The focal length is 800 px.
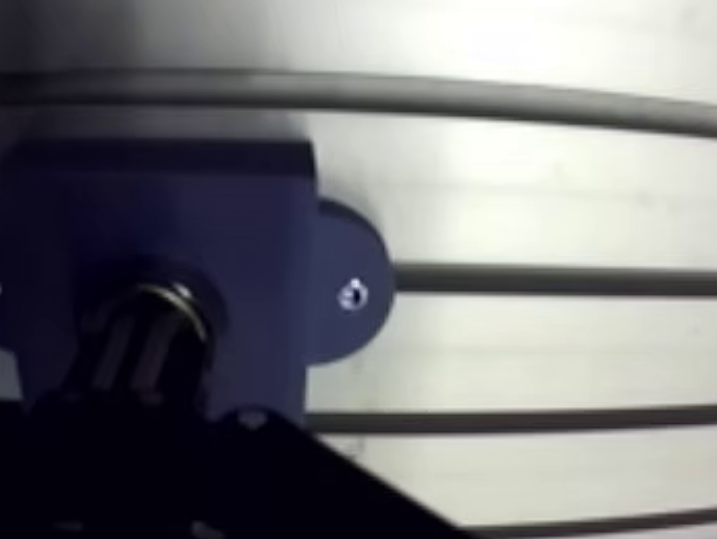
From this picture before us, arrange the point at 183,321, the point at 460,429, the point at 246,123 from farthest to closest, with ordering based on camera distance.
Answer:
the point at 460,429, the point at 246,123, the point at 183,321

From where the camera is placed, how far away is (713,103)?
0.199 m

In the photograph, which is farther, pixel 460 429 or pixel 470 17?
pixel 460 429

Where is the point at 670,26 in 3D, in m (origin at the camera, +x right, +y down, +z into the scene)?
(0.081, -0.062, 0.188)

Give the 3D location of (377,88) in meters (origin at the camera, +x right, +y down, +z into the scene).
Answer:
(0.005, -0.045, 0.195)

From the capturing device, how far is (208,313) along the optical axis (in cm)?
17.9

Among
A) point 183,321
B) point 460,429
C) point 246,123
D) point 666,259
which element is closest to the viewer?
point 183,321

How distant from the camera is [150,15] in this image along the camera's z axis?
17.6 centimetres

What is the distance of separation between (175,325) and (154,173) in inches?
1.34

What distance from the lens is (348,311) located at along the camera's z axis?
0.207 meters

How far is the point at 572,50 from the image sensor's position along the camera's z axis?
0.190 metres

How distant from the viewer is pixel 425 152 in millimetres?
199

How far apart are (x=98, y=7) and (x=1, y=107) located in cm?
3.7

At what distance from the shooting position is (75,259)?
177 mm

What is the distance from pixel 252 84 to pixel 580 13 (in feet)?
0.274

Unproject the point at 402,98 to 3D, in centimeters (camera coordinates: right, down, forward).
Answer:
(1.1, -4.3, 19.7)

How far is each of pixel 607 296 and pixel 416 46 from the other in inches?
3.68

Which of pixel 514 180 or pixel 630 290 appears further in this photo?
pixel 630 290

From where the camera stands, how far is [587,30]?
7.38 inches

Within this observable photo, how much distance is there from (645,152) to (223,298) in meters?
0.117

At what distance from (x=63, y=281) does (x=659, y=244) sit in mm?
161

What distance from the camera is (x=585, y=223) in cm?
21.2
